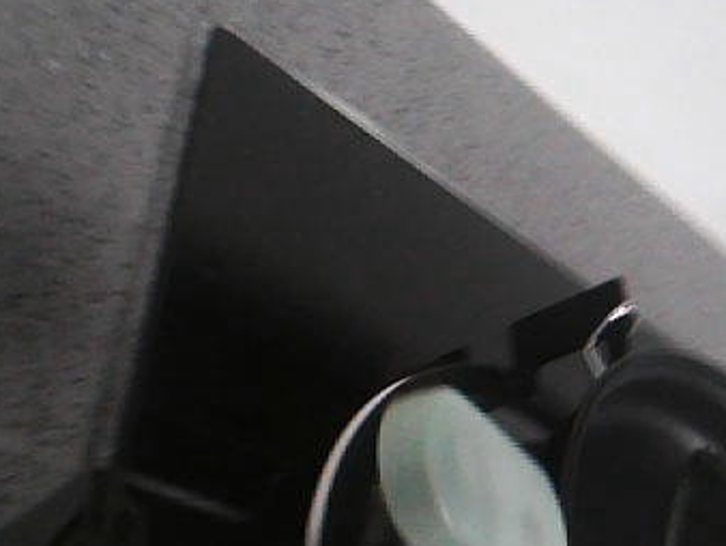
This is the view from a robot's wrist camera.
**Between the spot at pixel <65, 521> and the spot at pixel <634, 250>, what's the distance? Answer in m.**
0.451 metres

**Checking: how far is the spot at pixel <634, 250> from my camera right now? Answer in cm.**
51.6 centimetres

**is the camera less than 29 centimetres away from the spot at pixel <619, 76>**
nope

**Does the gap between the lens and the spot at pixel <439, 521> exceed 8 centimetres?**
yep

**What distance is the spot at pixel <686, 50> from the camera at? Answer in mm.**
490 millimetres

